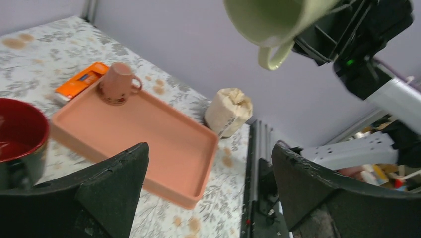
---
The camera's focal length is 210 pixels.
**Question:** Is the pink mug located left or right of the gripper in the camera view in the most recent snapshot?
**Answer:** Left

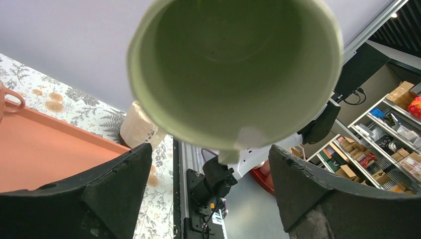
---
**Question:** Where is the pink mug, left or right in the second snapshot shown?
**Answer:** Left

